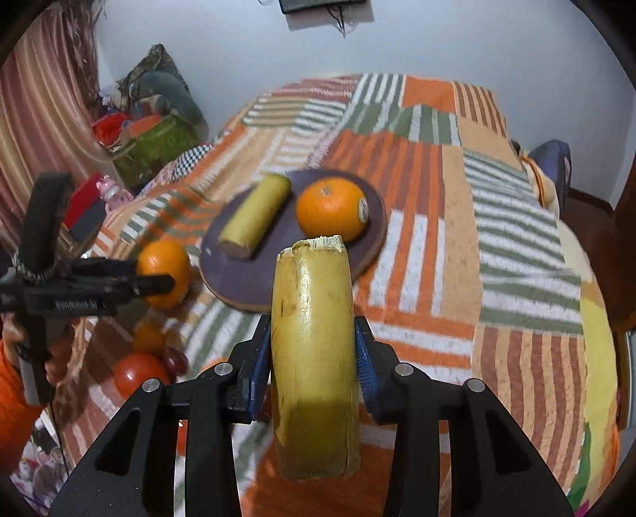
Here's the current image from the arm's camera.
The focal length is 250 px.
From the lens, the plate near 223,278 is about 22.1 cm away.
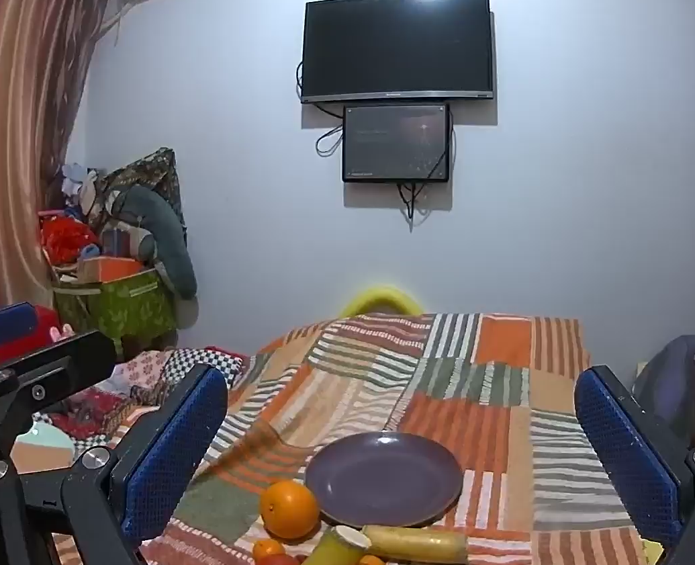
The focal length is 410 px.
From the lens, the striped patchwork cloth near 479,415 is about 62.2 cm away.
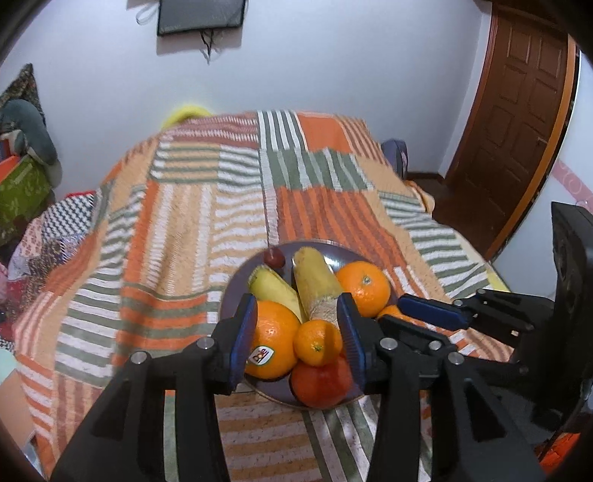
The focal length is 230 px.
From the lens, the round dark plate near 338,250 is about 28.5 cm away.
